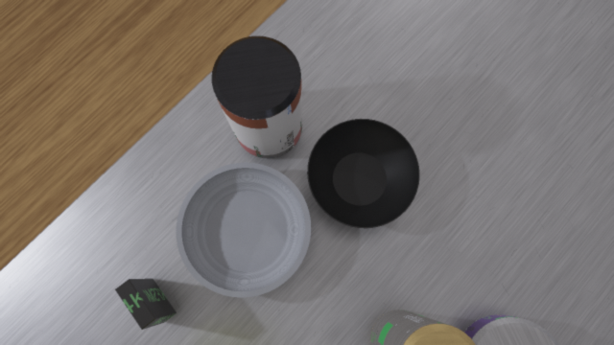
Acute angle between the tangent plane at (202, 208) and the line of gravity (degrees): 44
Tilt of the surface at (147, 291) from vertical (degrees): 0
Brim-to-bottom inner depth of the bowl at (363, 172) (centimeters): 3
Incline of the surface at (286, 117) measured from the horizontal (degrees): 90
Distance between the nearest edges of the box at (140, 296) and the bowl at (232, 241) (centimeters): 3
